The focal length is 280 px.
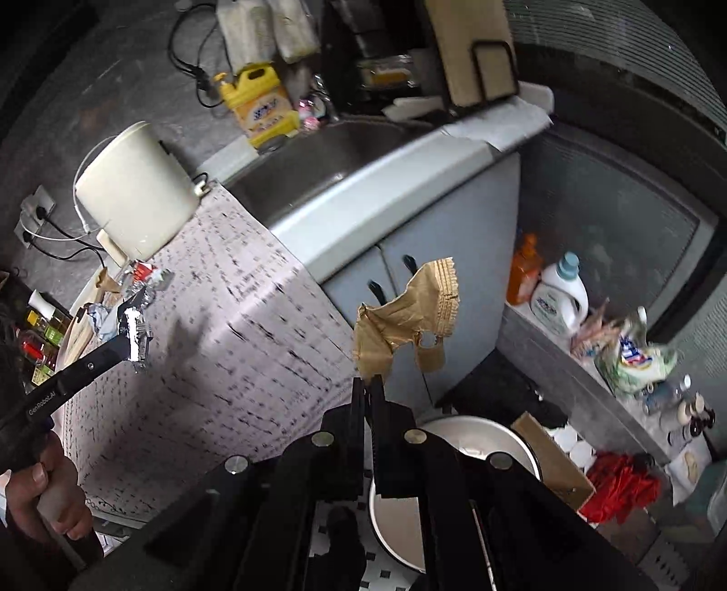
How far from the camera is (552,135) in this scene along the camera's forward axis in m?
0.40

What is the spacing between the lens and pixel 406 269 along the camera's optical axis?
39.2 centimetres

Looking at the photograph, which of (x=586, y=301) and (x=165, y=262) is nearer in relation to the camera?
(x=165, y=262)

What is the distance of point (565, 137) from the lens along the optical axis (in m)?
0.38

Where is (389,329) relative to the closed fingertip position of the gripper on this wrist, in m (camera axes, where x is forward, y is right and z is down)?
(0.003, 0.011, -0.028)

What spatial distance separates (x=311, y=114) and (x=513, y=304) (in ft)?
2.38

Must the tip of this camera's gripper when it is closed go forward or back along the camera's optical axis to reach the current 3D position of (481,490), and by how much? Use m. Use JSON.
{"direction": "back", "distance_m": 0.072}

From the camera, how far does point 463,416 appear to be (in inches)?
13.99

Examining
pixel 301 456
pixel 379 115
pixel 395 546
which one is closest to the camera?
pixel 301 456

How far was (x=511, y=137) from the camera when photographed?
1.037 ft

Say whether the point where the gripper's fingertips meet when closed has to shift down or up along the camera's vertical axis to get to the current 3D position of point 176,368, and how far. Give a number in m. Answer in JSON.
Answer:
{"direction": "down", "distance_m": 0.026}

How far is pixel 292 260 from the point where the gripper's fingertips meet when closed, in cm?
18.8

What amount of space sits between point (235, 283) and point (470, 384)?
3.060 feet

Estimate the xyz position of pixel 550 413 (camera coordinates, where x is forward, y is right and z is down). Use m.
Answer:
(0.822, 0.700, 0.382)

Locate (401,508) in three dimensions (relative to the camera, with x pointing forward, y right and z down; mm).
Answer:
(392, 66, 341)

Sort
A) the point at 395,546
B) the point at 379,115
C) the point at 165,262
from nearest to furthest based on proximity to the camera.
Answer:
the point at 395,546 < the point at 165,262 < the point at 379,115

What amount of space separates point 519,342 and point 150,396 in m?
0.97

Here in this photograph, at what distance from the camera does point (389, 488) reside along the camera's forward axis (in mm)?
62

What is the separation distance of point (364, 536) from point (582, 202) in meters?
1.25

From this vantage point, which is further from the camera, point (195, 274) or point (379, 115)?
point (379, 115)

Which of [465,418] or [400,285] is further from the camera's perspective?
[400,285]

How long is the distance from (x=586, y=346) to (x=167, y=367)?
848 millimetres

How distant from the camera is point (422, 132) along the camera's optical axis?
1.243 feet

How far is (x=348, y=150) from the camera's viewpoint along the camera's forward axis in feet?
1.89

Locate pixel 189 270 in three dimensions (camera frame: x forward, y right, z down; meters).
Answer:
(0.359, -0.262, -0.062)

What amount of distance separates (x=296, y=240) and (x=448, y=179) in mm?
203

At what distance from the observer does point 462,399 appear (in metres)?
0.96
